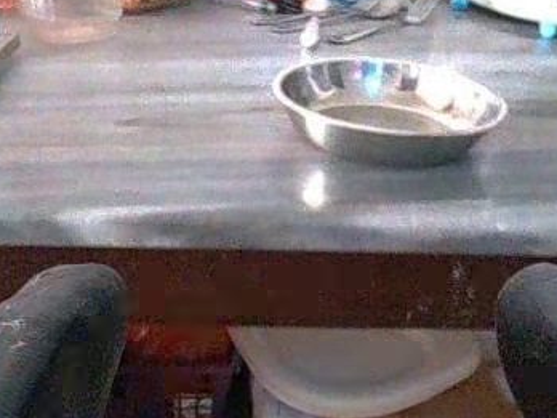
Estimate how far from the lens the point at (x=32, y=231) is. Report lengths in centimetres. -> 31.4 cm.
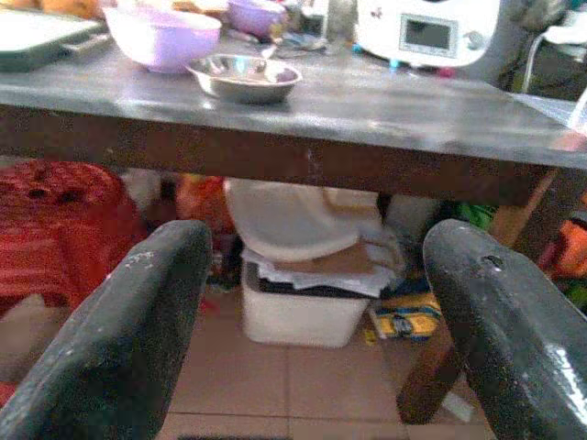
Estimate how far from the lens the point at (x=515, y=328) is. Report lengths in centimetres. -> 6.3 cm.
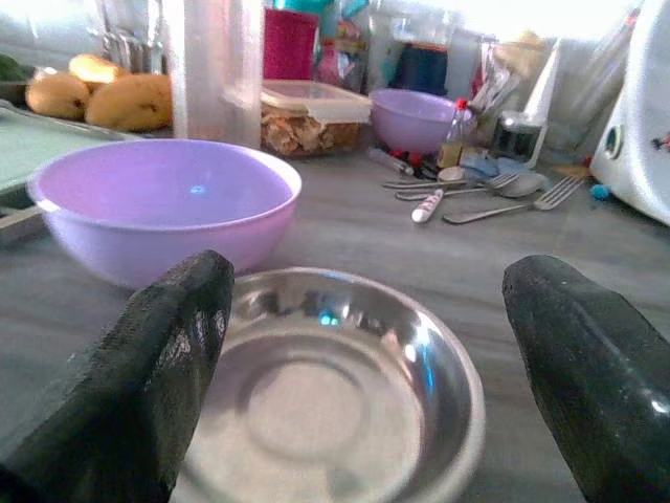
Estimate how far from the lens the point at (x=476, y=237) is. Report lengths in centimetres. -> 37.2 cm.
